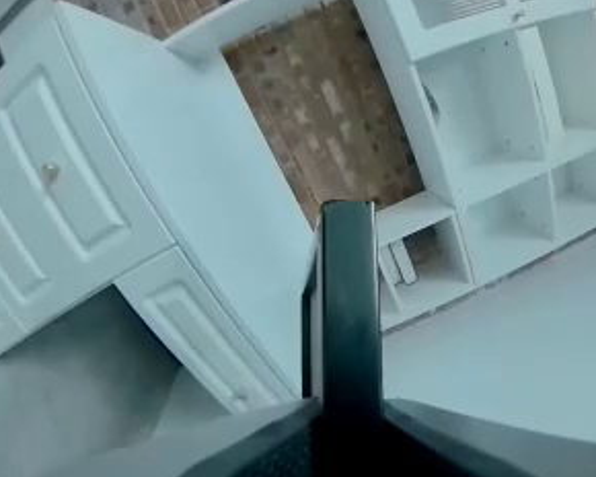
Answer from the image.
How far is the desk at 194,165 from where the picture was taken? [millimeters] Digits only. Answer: 599
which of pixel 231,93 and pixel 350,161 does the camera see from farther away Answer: pixel 350,161
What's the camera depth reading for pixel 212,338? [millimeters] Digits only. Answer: 538
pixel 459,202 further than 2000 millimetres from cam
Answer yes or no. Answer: no
